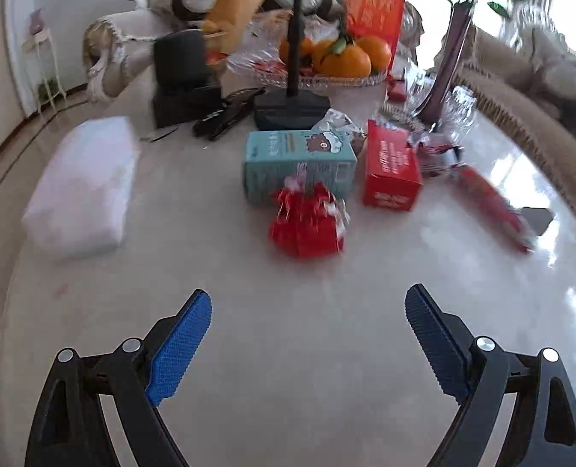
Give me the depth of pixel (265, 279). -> 178 millimetres
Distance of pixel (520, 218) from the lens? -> 189 millimetres
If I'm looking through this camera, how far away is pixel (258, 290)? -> 172 millimetres
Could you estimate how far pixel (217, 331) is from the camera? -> 153 millimetres
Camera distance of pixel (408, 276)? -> 179 millimetres
